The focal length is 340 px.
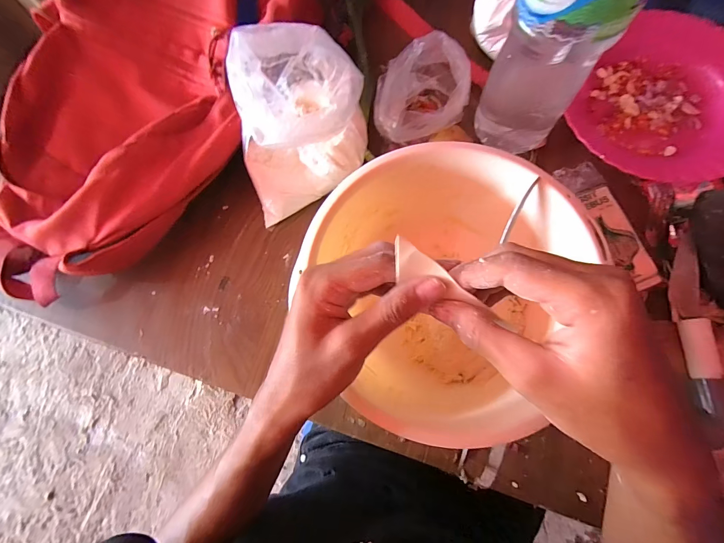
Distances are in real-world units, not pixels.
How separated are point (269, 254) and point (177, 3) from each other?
34.2cm

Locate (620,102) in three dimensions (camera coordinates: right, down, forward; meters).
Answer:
(0.306, -0.200, 0.402)

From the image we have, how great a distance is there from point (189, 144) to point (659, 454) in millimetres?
436

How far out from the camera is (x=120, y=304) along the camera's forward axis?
392 millimetres

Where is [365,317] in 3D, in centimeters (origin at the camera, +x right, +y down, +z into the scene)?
(0.2, 2.5, 18.7)

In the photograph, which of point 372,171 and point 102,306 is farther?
point 102,306

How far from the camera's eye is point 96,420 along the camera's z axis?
1096 millimetres

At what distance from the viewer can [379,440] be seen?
34.2cm

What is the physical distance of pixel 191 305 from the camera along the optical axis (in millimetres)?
387

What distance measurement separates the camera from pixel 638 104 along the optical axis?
1.308 feet

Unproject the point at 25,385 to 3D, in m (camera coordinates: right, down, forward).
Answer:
(-1.139, 0.385, 1.149)

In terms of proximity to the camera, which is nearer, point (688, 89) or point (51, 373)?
point (688, 89)

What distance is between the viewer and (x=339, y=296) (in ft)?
0.624

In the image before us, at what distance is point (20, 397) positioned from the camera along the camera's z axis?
1.138 m

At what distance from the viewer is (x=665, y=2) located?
561 mm

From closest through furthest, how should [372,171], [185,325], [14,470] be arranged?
[372,171] → [185,325] → [14,470]

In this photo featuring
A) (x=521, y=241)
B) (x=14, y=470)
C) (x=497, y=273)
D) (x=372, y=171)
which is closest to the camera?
(x=497, y=273)

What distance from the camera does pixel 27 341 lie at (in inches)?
45.63

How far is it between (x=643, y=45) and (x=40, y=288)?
0.748m

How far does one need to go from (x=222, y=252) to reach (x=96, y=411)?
43.49 inches

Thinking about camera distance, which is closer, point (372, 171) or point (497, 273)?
point (497, 273)

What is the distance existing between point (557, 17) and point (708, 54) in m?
0.324

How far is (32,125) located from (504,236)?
556 mm
